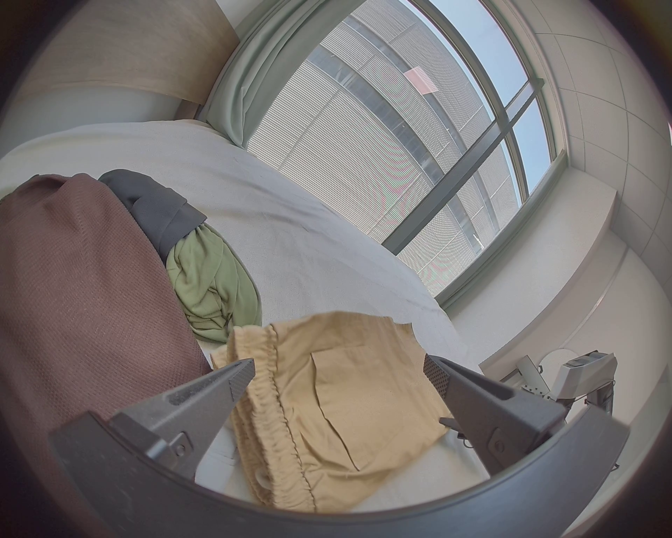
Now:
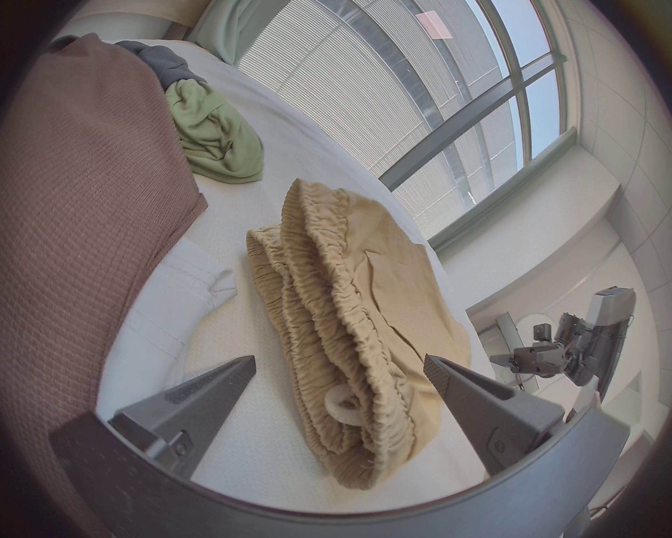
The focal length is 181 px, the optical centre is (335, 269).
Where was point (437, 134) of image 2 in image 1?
[440, 188]
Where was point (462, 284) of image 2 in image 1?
[480, 332]
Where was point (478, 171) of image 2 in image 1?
[483, 216]
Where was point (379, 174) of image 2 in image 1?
[386, 234]
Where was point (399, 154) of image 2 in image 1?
[403, 213]
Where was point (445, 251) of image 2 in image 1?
[460, 300]
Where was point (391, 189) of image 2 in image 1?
[397, 250]
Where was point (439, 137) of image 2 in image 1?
[442, 190]
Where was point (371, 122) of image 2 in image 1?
[374, 187]
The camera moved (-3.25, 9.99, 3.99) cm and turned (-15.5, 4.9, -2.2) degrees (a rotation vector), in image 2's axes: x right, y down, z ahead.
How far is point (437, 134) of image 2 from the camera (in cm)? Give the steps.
Match in image 1: (440, 188)
Lens distortion: too large to triangulate
Depth by eye ~ 108.4 cm
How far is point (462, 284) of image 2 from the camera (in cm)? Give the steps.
Match in image 1: (480, 332)
Lens distortion: too large to triangulate
Depth by eye ~ 174.3 cm
